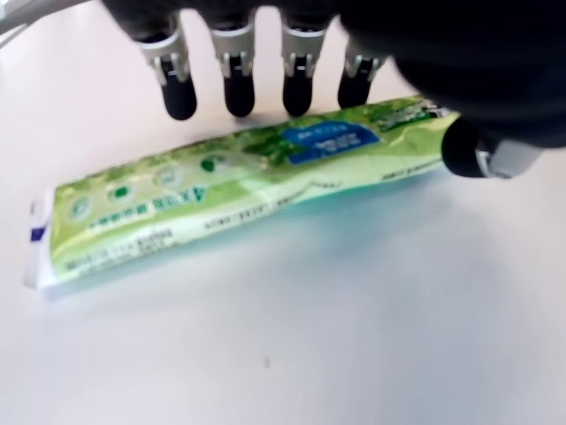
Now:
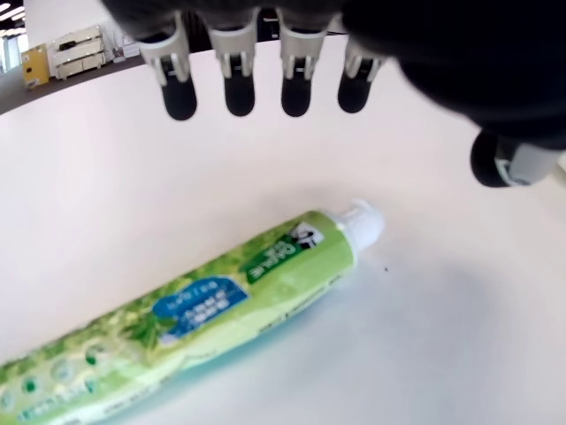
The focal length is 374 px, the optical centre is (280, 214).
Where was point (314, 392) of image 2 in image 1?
[419, 253]
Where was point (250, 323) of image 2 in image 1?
[378, 165]
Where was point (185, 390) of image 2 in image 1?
[292, 225]
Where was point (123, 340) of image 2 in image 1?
[248, 154]
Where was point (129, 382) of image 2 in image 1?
[246, 194]
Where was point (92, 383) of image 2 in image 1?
[202, 191]
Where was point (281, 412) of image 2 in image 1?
[387, 263]
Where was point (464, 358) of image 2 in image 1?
[545, 266]
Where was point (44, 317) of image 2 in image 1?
[141, 145]
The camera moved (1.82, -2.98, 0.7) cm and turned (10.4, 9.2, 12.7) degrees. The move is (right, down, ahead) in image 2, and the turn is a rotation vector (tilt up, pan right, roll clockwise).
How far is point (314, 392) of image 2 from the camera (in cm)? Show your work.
In image 1: (419, 253)
Lens distortion: too large to triangulate
Depth ≈ 10.0 cm
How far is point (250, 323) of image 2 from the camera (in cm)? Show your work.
In image 1: (378, 165)
Lens distortion: small
Corrected for the turn = (378, 165) rotated by (-10.4, -9.2, -12.7) degrees = (310, 220)
Parallax in y = 220 - 323 = -103 px
Pixels from centre = 220 - 214 = 6 px
Depth = (focal length × move down - pixels from centre × move ahead) / parallax = (374 × (-2.98) - 6 × 0.7) / (-103) = (-1114.52 - 4.2) / (-103) = -1118.72 / (-103) = 10.9 cm
